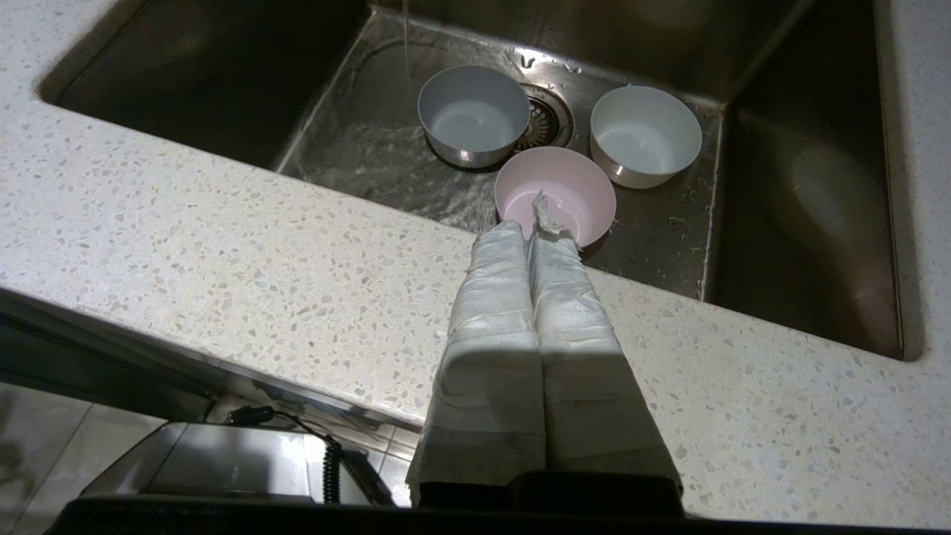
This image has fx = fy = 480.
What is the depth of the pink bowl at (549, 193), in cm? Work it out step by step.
Real span ≈ 12.7 cm
Edges: (494, 186), (615, 203)
Span in pixels = √((615 - 494)² + (203 - 186)²) = 122 px
Distance from the camera = focal length × real span / span in pixels = 480 × 12.7 / 122 = 50.0 cm
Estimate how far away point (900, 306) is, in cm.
25.0
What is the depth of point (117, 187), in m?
0.24
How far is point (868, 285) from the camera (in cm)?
28.1
